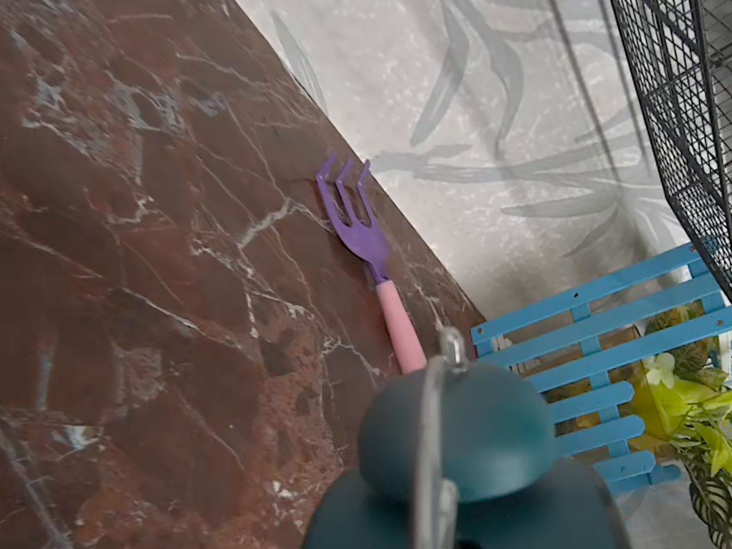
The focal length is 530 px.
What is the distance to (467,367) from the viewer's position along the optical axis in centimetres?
9.0

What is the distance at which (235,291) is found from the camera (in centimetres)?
34.8

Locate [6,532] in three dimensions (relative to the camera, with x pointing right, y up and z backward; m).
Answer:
(-0.125, -0.088, -0.207)

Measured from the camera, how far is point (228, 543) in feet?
0.892

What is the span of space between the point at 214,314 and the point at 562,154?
43.1 centimetres

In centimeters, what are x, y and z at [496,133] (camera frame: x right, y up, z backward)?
(14.5, 14.2, -58.1)

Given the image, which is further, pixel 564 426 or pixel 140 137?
pixel 564 426

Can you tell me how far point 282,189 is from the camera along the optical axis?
434 mm

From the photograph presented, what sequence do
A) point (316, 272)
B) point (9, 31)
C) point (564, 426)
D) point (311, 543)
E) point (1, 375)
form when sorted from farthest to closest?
point (564, 426) → point (316, 272) → point (9, 31) → point (1, 375) → point (311, 543)

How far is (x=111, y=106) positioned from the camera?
1.087 ft

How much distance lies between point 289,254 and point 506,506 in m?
0.344

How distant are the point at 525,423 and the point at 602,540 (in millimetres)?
20

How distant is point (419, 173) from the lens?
24.42 inches

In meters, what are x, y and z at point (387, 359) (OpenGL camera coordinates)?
(0.021, -0.071, -0.465)

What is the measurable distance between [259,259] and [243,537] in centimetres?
16.9

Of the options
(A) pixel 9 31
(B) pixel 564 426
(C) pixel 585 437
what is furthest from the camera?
(B) pixel 564 426

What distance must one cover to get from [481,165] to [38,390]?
481mm

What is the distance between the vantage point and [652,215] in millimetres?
632

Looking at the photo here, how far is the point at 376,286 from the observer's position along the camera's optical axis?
48.1cm

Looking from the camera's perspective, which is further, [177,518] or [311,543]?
[177,518]

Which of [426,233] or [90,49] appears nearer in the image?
[90,49]

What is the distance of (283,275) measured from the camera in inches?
15.53

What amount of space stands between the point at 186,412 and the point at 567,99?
0.463 meters
